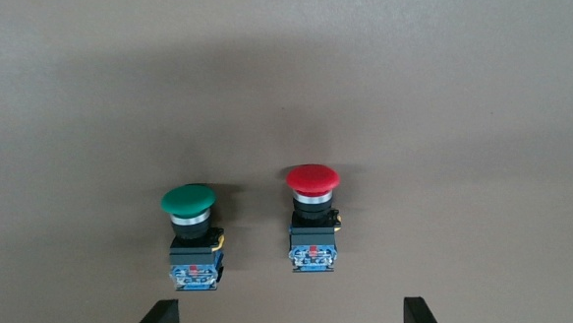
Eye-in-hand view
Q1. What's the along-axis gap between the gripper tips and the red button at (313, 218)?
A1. The red button at (313, 218) is 12 cm ahead.

